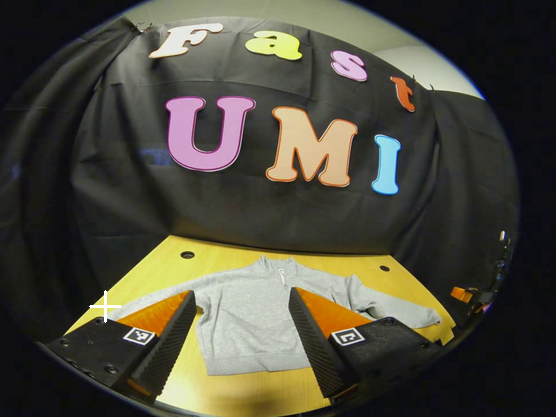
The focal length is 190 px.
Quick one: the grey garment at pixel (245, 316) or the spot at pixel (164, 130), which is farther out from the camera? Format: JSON {"answer": "spot at pixel (164, 130)"}
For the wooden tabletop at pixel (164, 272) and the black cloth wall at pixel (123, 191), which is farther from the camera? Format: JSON {"answer": "black cloth wall"}
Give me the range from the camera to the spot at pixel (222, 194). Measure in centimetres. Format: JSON {"answer_cm": 63.6}
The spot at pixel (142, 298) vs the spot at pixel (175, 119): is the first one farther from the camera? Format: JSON {"answer": false}
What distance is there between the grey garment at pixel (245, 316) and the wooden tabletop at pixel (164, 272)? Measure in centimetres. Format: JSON {"answer_cm": 28.8}
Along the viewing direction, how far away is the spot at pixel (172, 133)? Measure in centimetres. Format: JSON {"answer_cm": 52.6}
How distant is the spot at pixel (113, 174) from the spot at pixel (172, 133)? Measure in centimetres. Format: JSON {"answer_cm": 29.8}
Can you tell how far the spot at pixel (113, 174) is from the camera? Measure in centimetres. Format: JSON {"answer_cm": 48.5}
